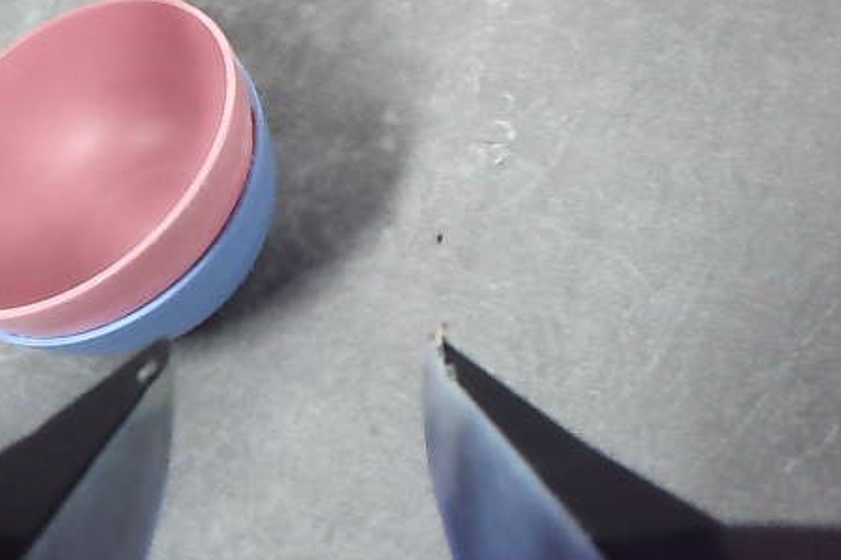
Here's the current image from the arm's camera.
Input: left/right distance from the fingertips to the blue bowl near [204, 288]
(Unit: inches) Use a full sentence.
Output: Seen from the wrist camera, the blue bowl is offset from the fingertips by 1.4 inches to the left.
Input: From the tips of the fingers, how far forward along the approach axis is the blue bowl (inches)? Use a full sentence.
Output: The blue bowl lies ahead of the gripper tips, along the gripper axis, by 6.8 inches.
